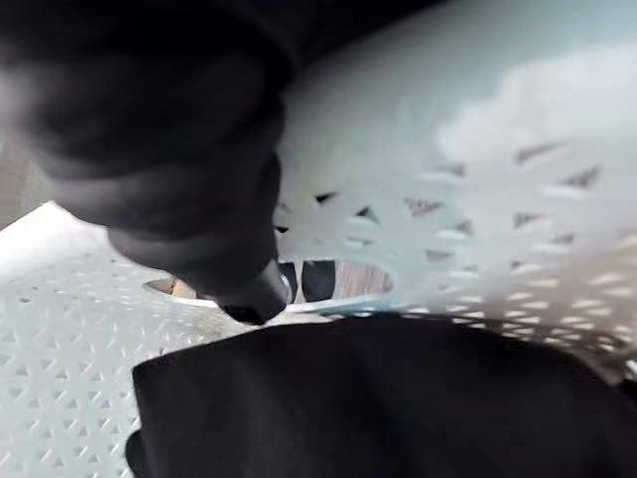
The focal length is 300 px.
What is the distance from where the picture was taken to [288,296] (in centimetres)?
11.1

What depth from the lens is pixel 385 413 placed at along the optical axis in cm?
11.3

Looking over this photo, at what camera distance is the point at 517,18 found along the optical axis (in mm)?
41

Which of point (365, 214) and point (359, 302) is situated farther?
point (359, 302)

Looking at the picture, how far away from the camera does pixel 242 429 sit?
0.363ft

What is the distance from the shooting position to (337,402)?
11.5 cm

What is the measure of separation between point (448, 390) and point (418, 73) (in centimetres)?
11.0

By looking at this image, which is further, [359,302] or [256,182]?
[359,302]

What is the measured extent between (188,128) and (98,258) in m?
0.110

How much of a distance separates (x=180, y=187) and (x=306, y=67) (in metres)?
0.031

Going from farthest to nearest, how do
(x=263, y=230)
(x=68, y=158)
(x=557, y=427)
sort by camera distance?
(x=557, y=427) > (x=263, y=230) > (x=68, y=158)

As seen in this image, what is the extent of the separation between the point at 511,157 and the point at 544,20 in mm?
26

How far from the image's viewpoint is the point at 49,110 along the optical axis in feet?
0.132

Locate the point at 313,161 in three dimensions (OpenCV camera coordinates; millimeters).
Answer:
(1, -21, 71)

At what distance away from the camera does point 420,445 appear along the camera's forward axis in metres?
0.108

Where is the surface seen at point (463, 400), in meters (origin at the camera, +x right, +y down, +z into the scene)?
(0.058, 0.057, 0.113)

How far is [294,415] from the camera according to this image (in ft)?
0.370

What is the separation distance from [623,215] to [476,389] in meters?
0.078

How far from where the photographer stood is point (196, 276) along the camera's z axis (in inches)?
2.95

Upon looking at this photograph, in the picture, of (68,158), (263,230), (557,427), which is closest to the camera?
(68,158)

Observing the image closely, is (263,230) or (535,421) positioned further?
(535,421)

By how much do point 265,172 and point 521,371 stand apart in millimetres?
123

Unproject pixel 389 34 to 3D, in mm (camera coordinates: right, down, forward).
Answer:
(13, -35, 49)
